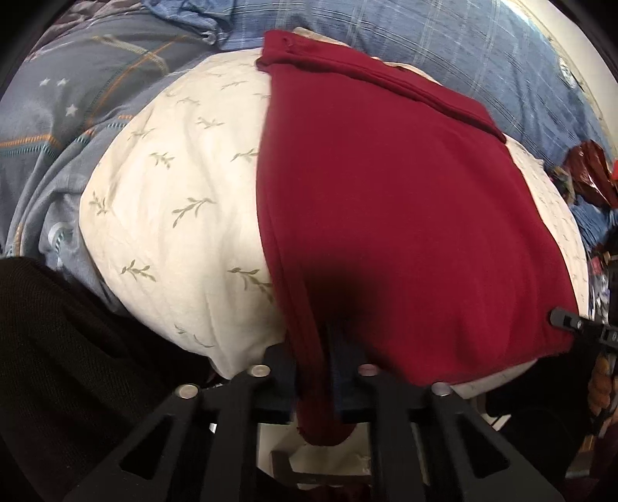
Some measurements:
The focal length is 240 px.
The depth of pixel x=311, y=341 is 9.9 cm.
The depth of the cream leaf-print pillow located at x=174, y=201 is 13.1 cm.
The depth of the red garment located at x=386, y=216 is 14.0 cm.
